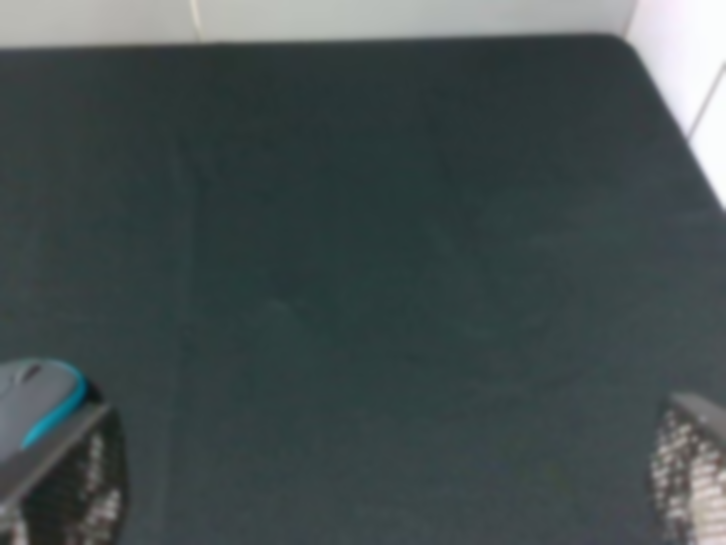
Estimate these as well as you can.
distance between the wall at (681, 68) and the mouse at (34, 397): 56.4 cm
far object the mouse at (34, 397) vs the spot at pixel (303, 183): the spot at pixel (303, 183)
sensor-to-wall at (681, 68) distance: 60.7 cm
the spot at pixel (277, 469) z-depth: 38.7 cm
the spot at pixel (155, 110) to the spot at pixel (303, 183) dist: 15.6 cm
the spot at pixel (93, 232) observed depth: 49.8 cm
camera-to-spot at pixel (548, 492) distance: 38.4 cm
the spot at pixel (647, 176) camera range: 55.5 cm
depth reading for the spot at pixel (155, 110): 59.1 cm
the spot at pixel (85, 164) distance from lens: 54.4 cm
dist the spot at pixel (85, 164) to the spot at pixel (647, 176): 44.3 cm
